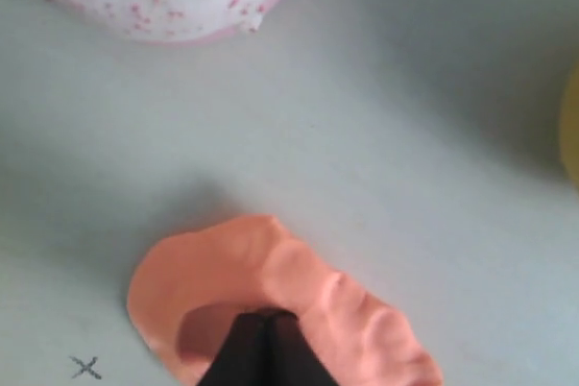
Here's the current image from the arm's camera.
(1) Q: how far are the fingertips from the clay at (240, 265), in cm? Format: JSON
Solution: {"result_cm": 2}
